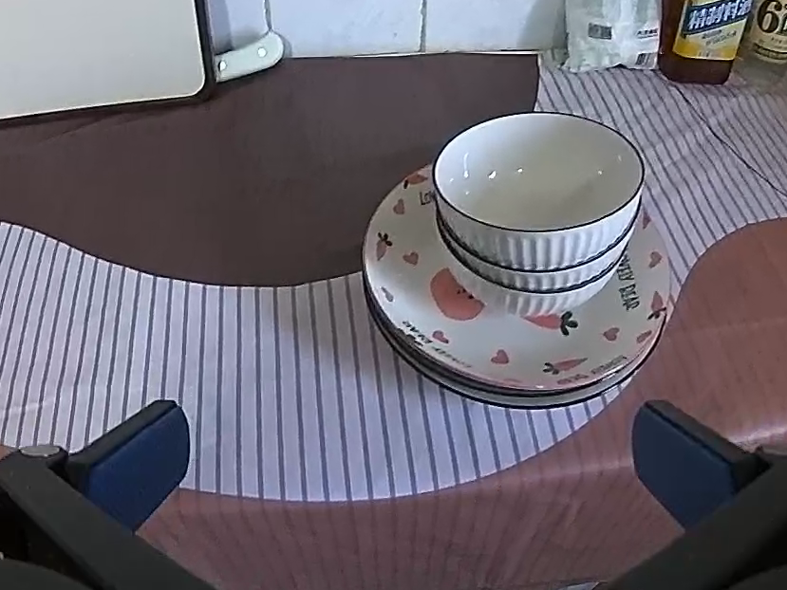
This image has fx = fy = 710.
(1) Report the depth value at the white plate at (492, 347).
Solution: Approximately 42.2 centimeters
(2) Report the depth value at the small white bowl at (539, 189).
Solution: Approximately 40.3 centimeters
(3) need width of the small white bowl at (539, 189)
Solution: Approximately 11.1 centimeters
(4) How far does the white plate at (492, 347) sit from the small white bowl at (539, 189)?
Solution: Approximately 9.9 centimeters
